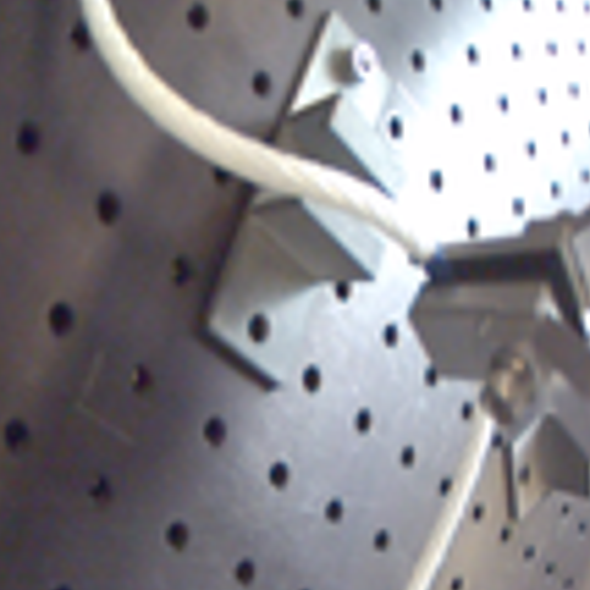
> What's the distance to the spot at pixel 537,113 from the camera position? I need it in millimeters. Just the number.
259
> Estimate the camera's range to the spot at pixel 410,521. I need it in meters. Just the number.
0.210
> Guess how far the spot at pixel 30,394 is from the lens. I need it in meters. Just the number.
0.135
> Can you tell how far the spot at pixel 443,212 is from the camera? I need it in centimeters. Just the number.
21.9
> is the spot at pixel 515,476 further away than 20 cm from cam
yes
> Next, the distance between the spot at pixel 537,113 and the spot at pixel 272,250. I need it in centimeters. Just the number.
16.2
